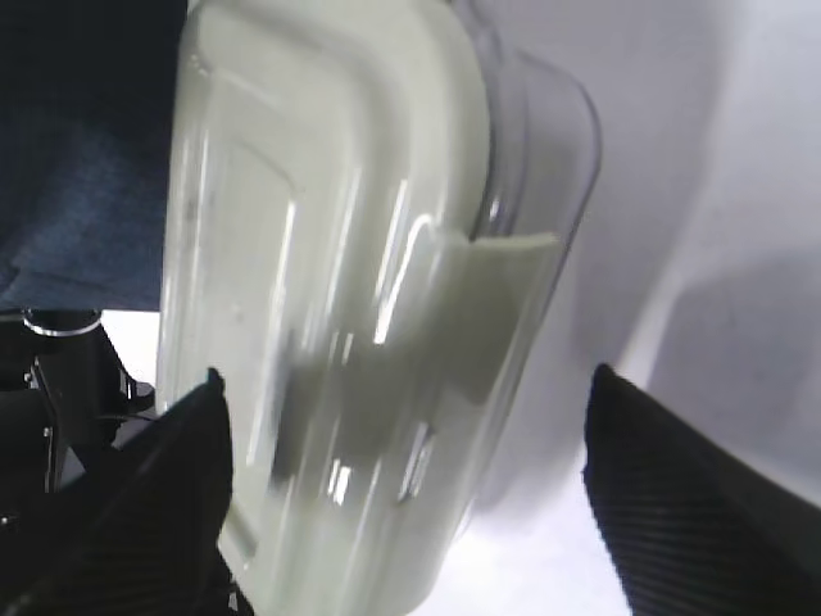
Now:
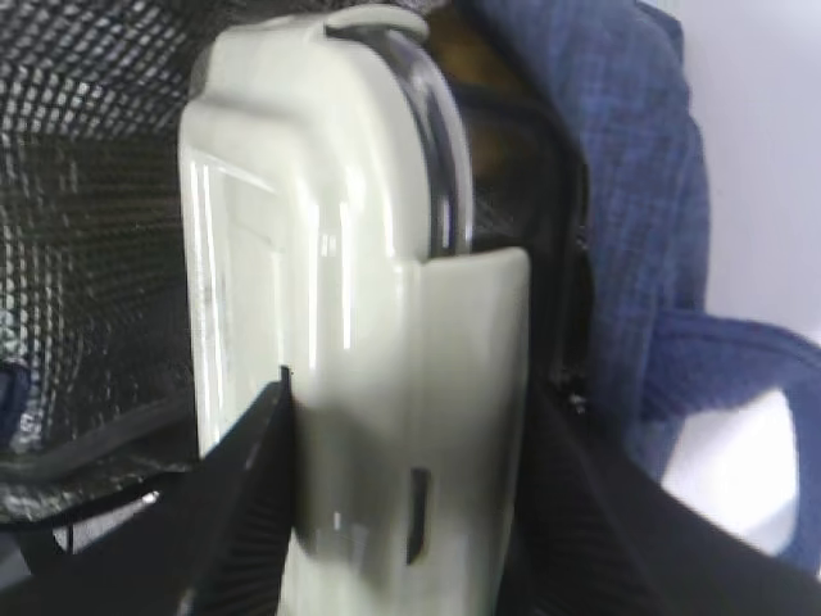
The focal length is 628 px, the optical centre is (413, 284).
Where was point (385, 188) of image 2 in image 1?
moved
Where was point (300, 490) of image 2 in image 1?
on the gripper
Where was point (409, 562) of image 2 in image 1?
moved
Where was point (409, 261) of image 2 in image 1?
moved
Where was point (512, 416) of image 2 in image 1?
on the gripper
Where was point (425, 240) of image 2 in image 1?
moved
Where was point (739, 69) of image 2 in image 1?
out of view
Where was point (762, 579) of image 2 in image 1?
on the gripper
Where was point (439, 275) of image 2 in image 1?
moved
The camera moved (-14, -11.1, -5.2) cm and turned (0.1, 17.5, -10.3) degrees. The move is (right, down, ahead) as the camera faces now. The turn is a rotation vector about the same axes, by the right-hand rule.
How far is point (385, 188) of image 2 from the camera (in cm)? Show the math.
Match in image 1: it moved, so can't triangulate
Depth ≈ 8.4 cm
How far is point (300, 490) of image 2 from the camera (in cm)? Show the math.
Match in image 1: it moves with the camera, so can't triangulate
Depth ≈ 10.4 cm
